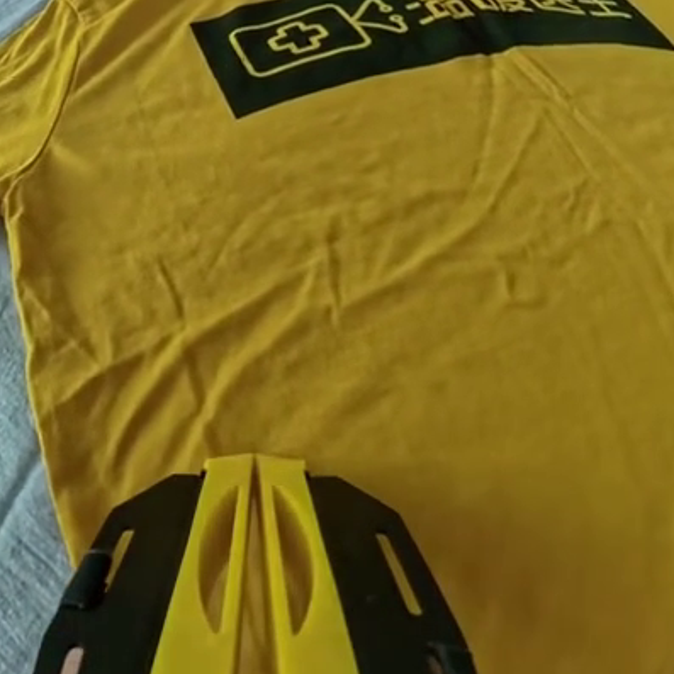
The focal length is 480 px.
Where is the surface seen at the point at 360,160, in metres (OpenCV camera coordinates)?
(0.017, -0.107, 0.290)

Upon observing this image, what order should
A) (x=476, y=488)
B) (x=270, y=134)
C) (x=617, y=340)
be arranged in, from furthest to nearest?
(x=270, y=134), (x=617, y=340), (x=476, y=488)

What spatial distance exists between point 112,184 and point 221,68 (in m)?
0.12

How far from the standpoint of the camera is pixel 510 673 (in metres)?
0.18

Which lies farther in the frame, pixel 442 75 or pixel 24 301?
pixel 442 75

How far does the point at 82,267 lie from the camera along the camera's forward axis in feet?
0.88

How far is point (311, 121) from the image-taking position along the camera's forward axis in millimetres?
305

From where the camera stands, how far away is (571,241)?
0.27 m

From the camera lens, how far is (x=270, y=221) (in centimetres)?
27.4

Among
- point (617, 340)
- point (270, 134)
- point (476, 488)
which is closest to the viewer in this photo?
point (476, 488)

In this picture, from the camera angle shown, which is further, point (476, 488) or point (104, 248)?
point (104, 248)

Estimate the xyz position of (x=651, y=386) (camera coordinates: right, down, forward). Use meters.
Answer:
(0.170, 0.016, 0.234)

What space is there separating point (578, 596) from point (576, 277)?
16.5cm

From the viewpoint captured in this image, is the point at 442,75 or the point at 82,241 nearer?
the point at 82,241

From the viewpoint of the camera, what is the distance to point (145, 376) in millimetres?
238

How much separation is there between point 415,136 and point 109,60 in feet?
0.84

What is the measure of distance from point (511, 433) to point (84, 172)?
309 millimetres

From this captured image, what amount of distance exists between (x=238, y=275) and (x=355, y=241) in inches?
2.59

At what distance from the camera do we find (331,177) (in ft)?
0.94

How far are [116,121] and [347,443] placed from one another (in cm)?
28.2

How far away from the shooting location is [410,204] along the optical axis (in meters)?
0.28

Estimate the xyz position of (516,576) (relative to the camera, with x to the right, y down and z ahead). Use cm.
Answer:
(8.8, 10.5, 19.9)

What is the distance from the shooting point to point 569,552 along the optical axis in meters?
0.20
